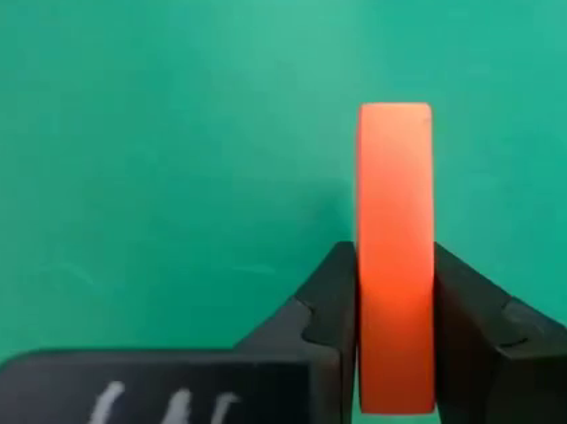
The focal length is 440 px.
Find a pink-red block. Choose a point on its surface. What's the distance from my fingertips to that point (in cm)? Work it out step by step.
Where the fingertips would meet: at (386, 258), depth ~ 10.9 cm
Pink-red block: at (395, 209), depth ~ 8.5 cm
Ahead = object depth - fingertip depth = 8.5 - 10.9 = -2.4 cm
Right of the fingertips ~ 0.0 cm
Down from the fingertips ~ -1.4 cm
Total distance = sqrt(ahead**2 + right**2 + down**2) = sqrt((-2.4)**2 + 0.0**2 + (-1.4)**2) = 2.8 cm
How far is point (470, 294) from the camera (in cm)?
7.4
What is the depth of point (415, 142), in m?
0.087
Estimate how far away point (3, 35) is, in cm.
15.6
